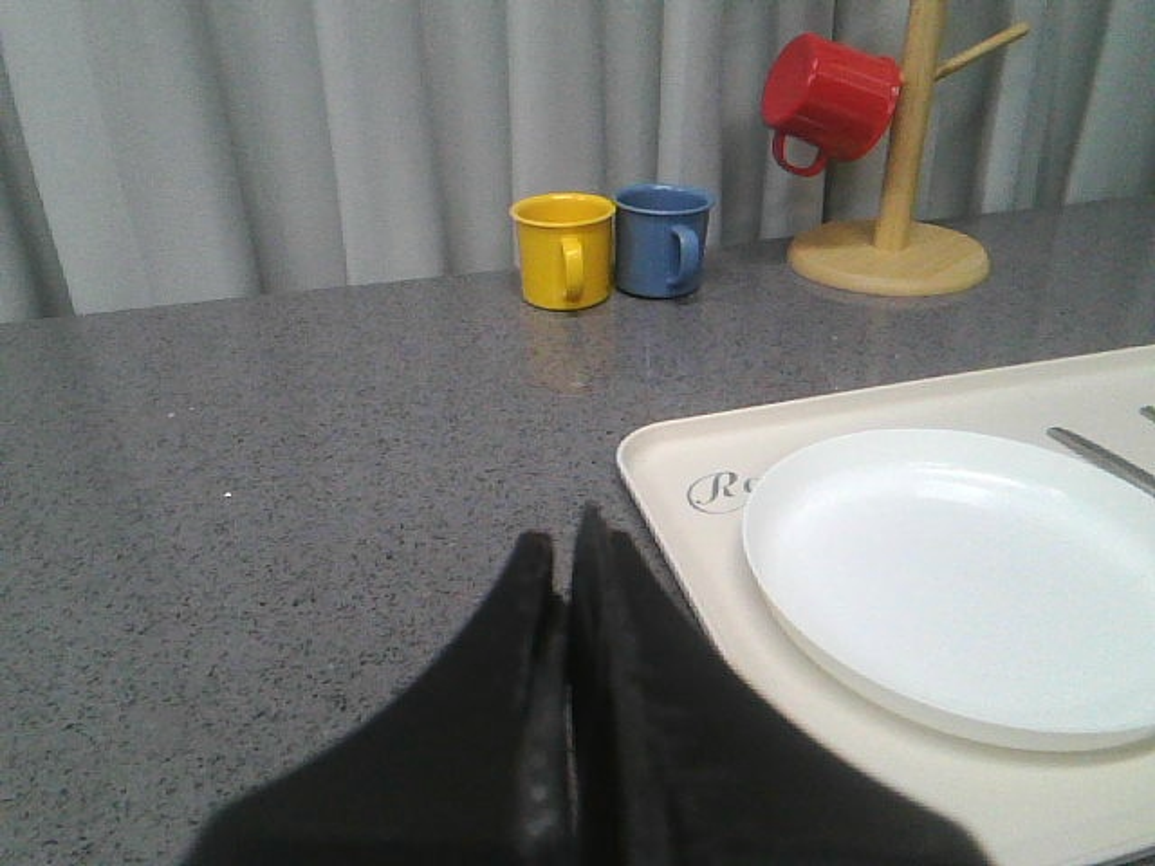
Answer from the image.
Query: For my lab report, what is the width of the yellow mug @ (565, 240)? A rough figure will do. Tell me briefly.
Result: roughly 7 centimeters
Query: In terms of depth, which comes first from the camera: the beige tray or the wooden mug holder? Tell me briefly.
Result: The closer one is the beige tray.
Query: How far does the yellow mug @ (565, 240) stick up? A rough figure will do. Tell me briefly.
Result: It's 7 centimeters tall.
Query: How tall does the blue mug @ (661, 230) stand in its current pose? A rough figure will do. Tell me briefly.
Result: It stands 7 centimeters high.
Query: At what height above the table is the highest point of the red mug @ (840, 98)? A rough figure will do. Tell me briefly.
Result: It reaches 17 centimeters.
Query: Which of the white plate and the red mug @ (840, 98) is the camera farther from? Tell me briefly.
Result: That's the red mug.
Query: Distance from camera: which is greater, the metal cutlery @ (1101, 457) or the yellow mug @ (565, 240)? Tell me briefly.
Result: The yellow mug is the more distant one.
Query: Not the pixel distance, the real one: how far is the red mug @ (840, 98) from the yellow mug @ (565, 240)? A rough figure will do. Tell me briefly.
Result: About 21 centimeters, straight-line.
